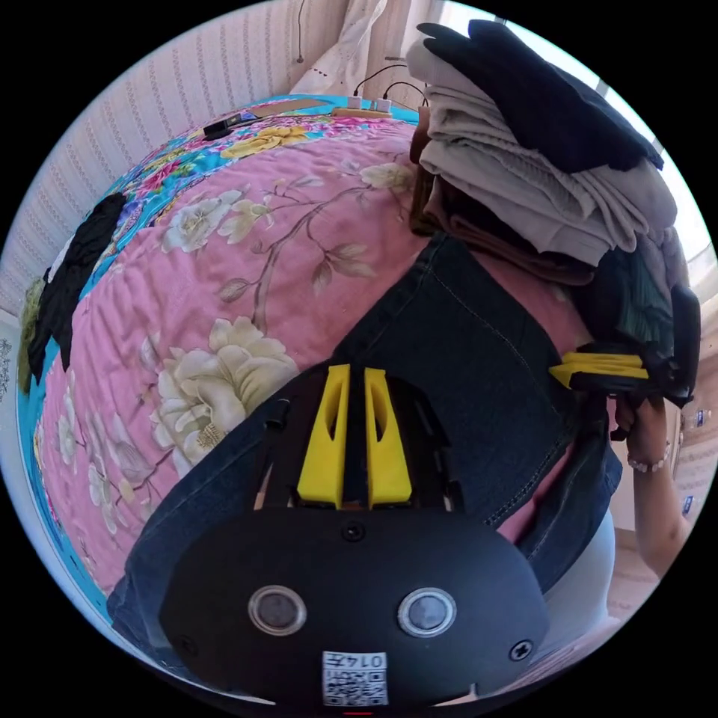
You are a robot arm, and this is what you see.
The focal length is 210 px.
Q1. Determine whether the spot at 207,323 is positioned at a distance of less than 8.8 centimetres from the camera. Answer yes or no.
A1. No

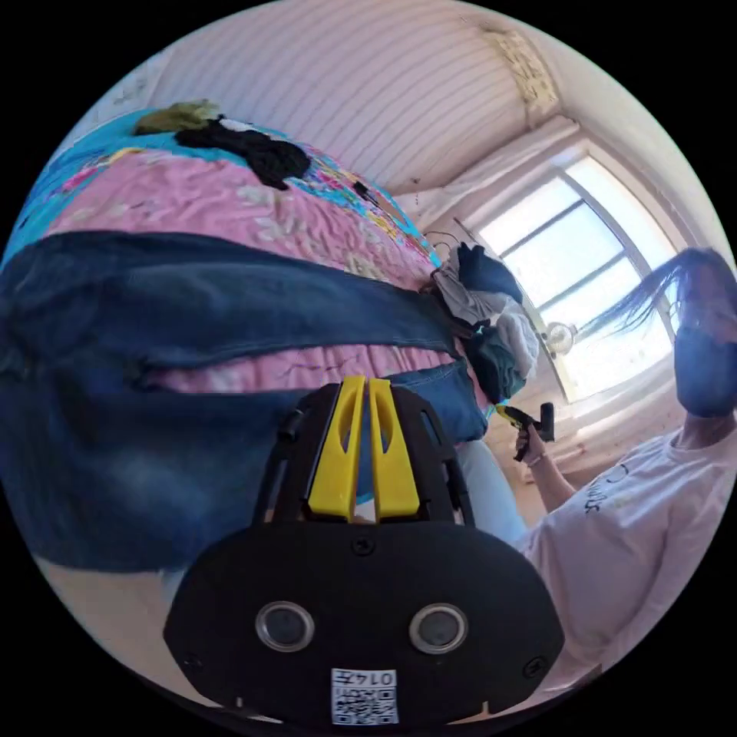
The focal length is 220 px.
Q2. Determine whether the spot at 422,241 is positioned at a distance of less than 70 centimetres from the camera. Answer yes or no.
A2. No

